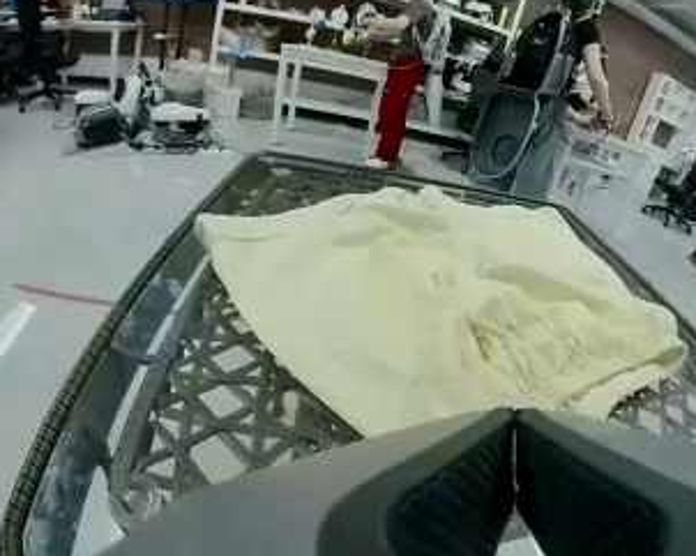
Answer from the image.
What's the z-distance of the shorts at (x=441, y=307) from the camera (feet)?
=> 1.0 ft
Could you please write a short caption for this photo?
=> Pale yellow garment on a glass-topped table
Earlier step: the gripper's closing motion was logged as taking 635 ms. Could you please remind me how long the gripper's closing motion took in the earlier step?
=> 635 ms
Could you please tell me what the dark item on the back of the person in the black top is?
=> A backpack
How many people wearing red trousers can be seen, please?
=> One
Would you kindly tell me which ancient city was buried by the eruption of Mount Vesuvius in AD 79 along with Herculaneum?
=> Pompeii was buried along with Herculaneum by that eruption.
